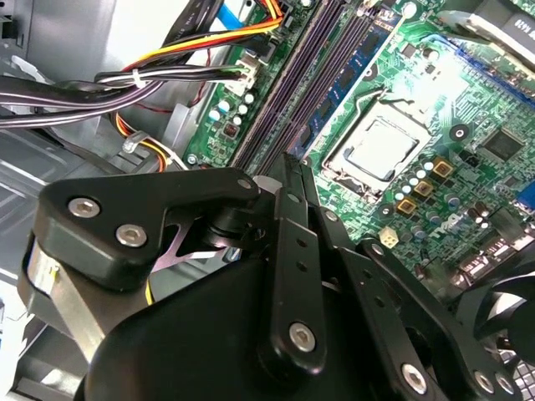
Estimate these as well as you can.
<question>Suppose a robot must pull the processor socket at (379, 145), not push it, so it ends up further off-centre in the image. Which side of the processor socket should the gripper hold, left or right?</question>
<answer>Right</answer>
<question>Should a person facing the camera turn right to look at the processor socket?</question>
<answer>No</answer>
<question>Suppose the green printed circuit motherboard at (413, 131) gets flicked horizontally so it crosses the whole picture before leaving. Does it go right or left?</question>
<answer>Left</answer>
